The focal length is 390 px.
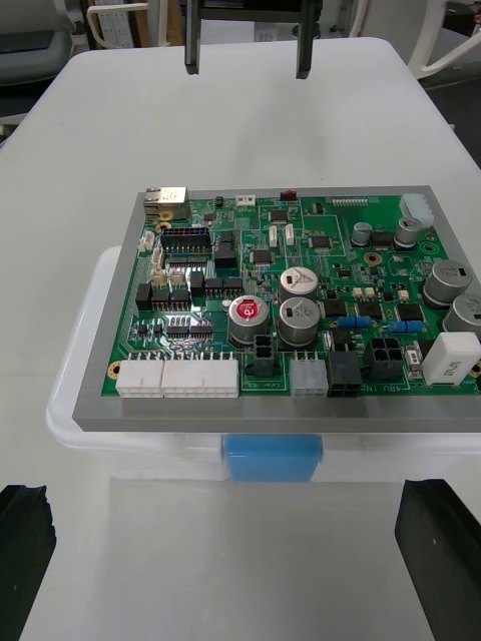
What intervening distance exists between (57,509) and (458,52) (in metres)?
1.68

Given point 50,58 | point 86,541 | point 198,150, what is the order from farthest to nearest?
point 50,58 → point 198,150 → point 86,541

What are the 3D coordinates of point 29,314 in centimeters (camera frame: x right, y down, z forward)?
(-21.5, -0.4, 40.6)

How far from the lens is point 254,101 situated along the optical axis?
2.280ft

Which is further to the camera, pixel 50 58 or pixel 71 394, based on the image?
pixel 50 58

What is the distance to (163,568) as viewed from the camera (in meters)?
0.26

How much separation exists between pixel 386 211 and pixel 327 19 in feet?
9.53

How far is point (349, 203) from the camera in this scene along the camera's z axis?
245mm

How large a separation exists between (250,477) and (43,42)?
7.161 ft

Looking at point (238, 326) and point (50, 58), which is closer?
point (238, 326)

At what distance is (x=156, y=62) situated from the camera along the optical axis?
0.84 meters

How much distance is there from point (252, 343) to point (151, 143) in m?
0.54

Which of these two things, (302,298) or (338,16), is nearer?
(302,298)

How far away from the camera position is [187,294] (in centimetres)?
19.9

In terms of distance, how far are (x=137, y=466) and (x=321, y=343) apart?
197mm

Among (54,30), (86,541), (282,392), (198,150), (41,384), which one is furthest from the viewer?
(54,30)

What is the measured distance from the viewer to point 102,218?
0.50 meters

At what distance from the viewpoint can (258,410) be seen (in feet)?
0.54

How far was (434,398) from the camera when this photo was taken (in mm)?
162

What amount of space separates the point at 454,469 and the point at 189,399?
0.23m

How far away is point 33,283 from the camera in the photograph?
433 mm

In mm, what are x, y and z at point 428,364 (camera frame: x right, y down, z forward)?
(80, 19, 164)

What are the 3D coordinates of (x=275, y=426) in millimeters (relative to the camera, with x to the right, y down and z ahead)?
(16, 45, 164)
